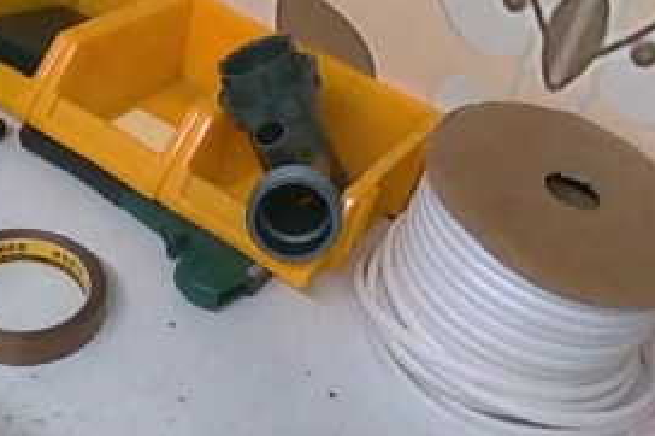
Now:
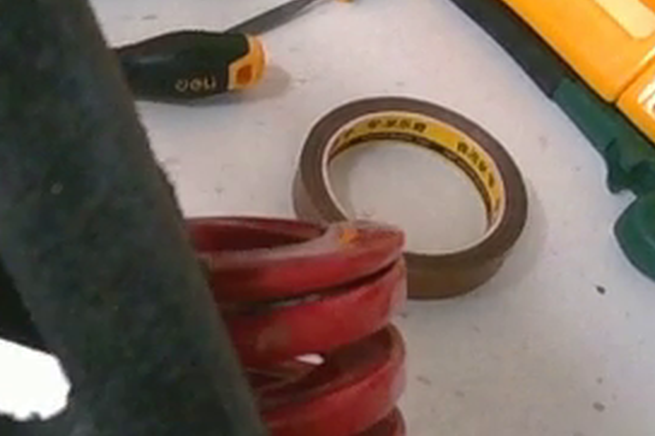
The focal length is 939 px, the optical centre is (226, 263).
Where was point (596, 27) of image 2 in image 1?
[131, 152]
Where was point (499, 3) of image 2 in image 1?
[67, 149]
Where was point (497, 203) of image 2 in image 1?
[86, 285]
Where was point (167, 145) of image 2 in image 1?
out of view
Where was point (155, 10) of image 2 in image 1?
out of view
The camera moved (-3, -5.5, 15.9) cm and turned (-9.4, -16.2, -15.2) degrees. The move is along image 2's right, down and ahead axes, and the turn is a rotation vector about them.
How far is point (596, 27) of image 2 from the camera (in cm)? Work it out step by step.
Match in image 1: (131, 152)
Lens distortion: small
Corrected for the turn = (131, 152) rotated by (9.4, 16.2, 15.2) degrees = (453, 3)
Disparity in x = 453 - 596 = -143 px
Pixels from centre = 453 - 226 = 227 px
Depth = (focal length × move right - pixels from centre × move ahead) / disparity = (939 × (-3) - 227 × 15.9) / (-143) = (-2817 - 3609.3) / (-143) = -6426.3 / (-143) = 44.9 cm
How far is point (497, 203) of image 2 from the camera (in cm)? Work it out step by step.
Match in image 1: (86, 285)
Lens distortion: small
Corrected for the turn = (86, 285) rotated by (9.4, 16.2, 15.2) degrees = (371, 128)
Disparity in x = 371 - 497 = -126 px
Pixels from centre = 371 - 226 = 145 px
Depth = (focal length × move right - pixels from centre × move ahead) / disparity = (939 × (-3) - 145 × 15.9) / (-126) = (-2817 - 2305.5) / (-126) = -5122.5 / (-126) = 40.7 cm
